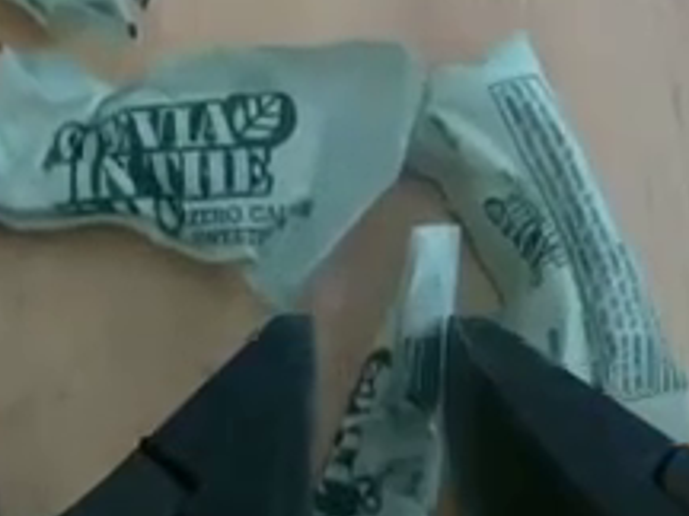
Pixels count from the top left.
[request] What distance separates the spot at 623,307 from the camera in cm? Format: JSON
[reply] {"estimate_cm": 12.0}
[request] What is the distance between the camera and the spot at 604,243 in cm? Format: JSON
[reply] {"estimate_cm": 12.2}
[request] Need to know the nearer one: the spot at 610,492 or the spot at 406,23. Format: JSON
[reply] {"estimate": "spot at 610,492"}
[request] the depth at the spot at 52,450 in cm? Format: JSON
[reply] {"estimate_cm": 11.5}
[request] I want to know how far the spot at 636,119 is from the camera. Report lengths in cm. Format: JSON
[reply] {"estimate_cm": 13.8}
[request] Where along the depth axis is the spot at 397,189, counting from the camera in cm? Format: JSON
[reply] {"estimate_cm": 13.0}
